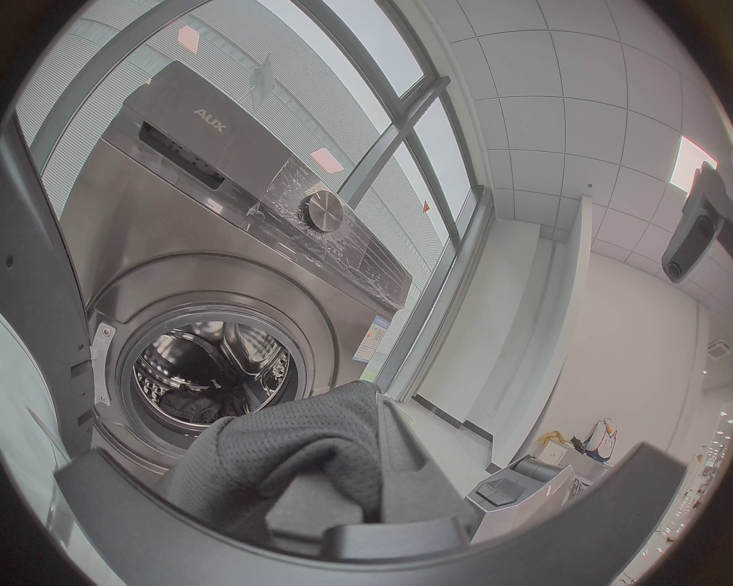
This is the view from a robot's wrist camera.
Operator: Report the depth value at the surface at [291, 345].
A) 14.0 cm
B) 30.5 cm
C) 3.0 cm
D) 6.5 cm
Robot: B
Operator: Using depth, how far is the surface at [291, 345] from the surface at [338, 120]?
A) 214.9 cm
B) 78.4 cm
C) 129.8 cm
Robot: C
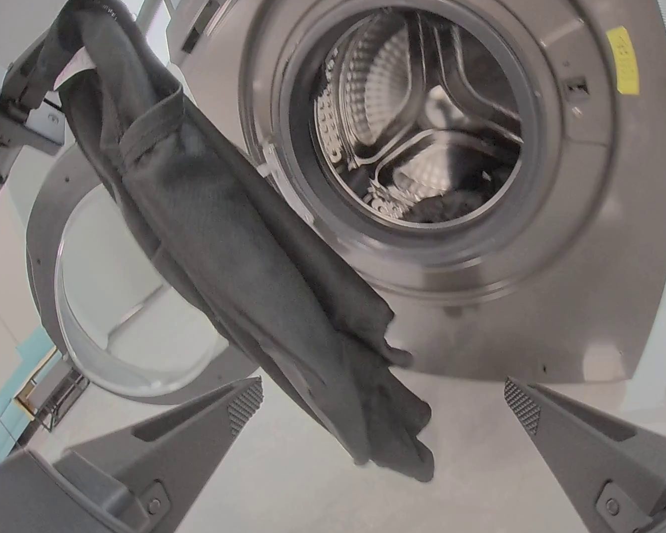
Operator: Report the depth value at the drum near [442, 206].
A) 24.7 cm
B) 38.1 cm
Robot: B
Operator: Using depth, how far is the drum near [442, 206] from the surface at [514, 205]?
A) 16.8 cm
B) 10.2 cm
Robot: A
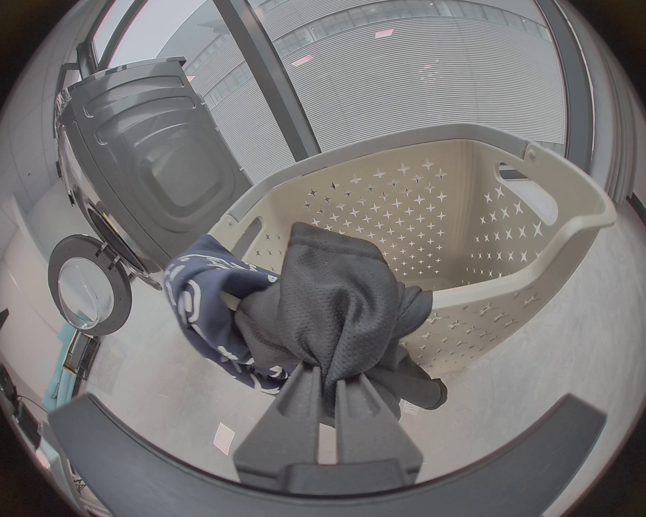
Operator: Report the depth value at the surface at [466, 225].
A) 38.7 cm
B) 25.2 cm
Robot: B
Operator: Using depth, how far is the surface at [466, 225] from the surface at [339, 332]?
A) 66.9 cm
B) 21.9 cm
C) 31.8 cm
D) 46.1 cm
Robot: C
